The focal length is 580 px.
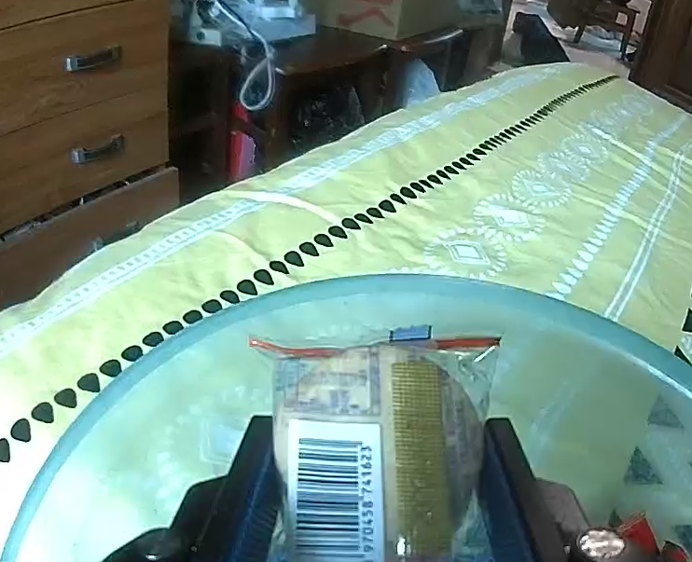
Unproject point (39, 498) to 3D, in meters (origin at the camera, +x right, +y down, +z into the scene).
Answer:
(-0.096, 0.067, 0.151)

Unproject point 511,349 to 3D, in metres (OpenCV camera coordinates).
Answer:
(0.086, 0.035, 0.288)

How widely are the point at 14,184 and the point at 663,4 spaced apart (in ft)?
6.714

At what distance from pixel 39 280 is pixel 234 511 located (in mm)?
1045

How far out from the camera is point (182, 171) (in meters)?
1.345

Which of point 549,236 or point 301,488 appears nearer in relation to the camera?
point 301,488

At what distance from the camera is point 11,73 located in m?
0.747

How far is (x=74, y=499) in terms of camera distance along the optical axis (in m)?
0.163

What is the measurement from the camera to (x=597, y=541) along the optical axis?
70mm

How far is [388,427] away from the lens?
0.343 feet

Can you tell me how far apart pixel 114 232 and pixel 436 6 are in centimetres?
112.9

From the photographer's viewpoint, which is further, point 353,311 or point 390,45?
point 390,45

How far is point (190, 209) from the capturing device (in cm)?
51.4

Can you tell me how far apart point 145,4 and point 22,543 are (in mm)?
970

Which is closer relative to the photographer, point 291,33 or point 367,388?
point 367,388

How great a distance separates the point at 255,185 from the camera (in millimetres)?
549

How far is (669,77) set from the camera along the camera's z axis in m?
1.733
